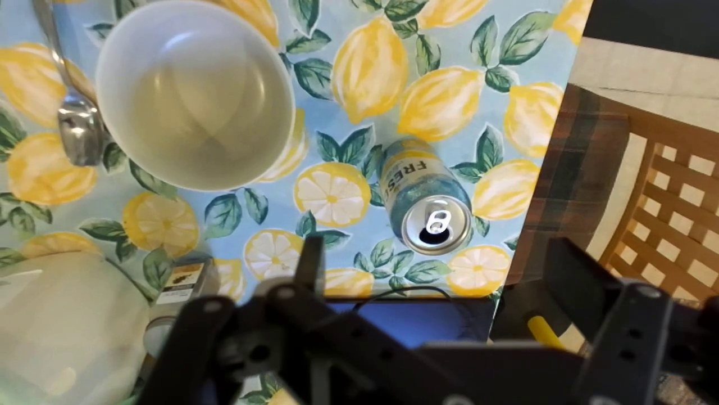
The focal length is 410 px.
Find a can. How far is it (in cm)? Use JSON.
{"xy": [425, 197], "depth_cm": 30.0}
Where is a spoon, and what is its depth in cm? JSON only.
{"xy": [81, 125], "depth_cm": 35.7}
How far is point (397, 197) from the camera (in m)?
0.318
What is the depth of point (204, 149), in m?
0.375
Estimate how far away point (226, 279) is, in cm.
46.0
